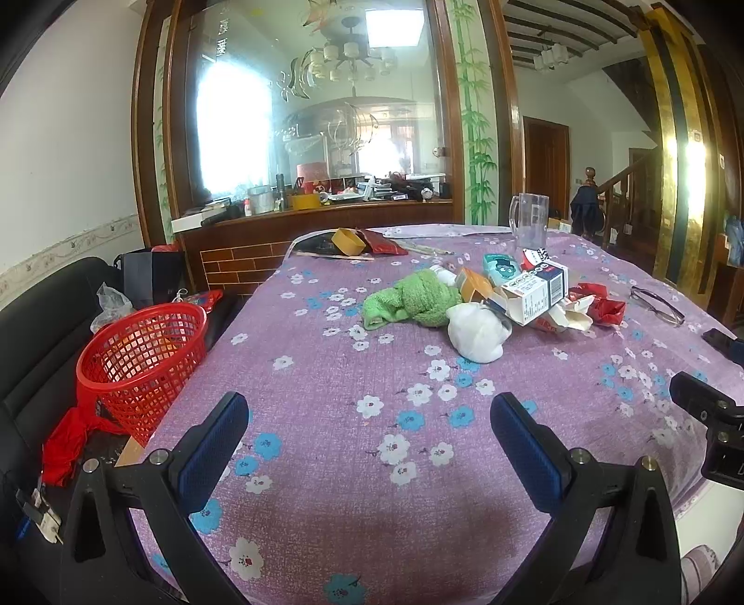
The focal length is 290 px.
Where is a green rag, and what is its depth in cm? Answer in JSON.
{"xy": [419, 297], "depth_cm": 32.1}
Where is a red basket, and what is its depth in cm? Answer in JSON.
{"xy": [143, 358], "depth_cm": 35.3}
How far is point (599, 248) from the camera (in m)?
0.644
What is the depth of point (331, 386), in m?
0.256
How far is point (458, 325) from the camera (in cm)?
27.5
